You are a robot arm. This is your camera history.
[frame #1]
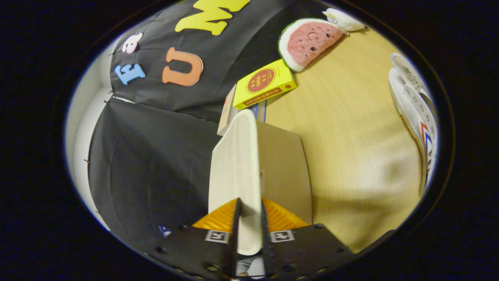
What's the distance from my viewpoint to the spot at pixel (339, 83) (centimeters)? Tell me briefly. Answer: About 21.9 cm from the camera.
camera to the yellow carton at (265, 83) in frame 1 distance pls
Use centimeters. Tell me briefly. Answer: Approximately 40.2 cm.
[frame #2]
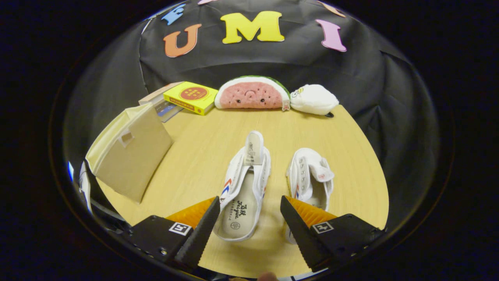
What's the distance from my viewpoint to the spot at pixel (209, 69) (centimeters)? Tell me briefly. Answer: Depth: 61.5 cm.
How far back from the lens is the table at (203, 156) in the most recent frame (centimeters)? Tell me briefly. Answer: It's 32.0 cm away.
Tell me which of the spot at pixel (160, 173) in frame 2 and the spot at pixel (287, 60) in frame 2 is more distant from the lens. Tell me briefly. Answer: The spot at pixel (287, 60) in frame 2, it's more distant.
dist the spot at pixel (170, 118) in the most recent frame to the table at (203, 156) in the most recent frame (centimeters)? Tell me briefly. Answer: Close to 35.0 cm.
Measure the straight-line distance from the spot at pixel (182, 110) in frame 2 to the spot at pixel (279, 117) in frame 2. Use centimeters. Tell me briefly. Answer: About 46.1 cm.
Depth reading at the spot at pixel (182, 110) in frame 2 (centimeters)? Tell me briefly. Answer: I'd say 53.0 cm.
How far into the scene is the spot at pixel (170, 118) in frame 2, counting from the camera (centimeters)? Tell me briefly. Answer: That's 48.7 cm.
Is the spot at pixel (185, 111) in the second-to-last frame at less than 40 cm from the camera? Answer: no
